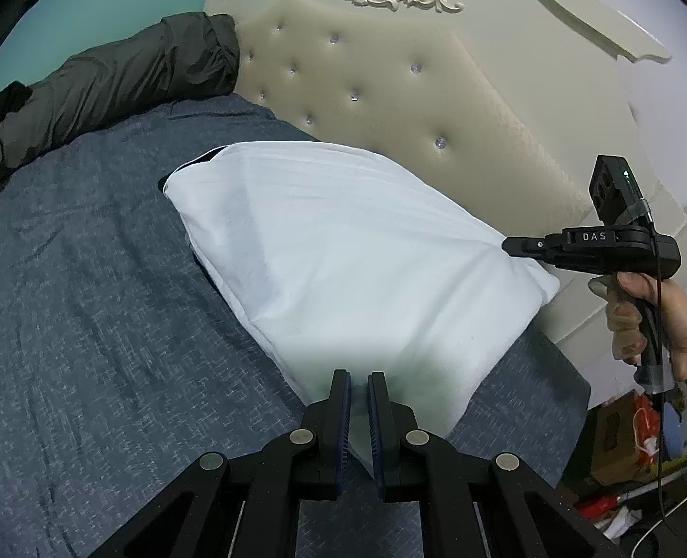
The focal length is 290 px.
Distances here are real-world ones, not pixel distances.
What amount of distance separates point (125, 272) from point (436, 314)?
1.208 feet

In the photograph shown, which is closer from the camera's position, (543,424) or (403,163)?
(543,424)

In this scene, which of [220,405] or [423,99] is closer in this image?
[220,405]

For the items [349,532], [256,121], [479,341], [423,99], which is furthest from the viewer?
[256,121]

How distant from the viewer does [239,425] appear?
233 mm

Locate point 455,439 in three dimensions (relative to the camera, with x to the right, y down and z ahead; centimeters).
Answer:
(11.8, 16.9, 26.1)

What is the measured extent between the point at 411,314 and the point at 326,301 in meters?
0.045

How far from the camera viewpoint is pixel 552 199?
1.081ft

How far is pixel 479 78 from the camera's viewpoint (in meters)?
0.319

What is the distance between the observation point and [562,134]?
284mm

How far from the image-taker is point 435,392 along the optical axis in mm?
119

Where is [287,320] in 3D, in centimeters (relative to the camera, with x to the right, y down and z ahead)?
(-2.9, 2.2, 15.2)

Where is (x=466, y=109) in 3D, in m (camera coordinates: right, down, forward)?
(0.175, -0.254, 0.354)

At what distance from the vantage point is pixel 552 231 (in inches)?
13.71

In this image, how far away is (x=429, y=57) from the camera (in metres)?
0.345

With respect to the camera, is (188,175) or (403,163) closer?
(188,175)

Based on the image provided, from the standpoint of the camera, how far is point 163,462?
19.0 centimetres

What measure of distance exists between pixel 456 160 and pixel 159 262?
0.446 m

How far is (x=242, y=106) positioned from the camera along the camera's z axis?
2.001ft

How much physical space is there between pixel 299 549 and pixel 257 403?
145 mm

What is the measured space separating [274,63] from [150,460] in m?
0.740

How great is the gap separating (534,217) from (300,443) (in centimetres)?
43.4

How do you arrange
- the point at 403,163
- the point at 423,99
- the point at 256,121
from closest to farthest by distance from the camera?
the point at 423,99 → the point at 403,163 → the point at 256,121
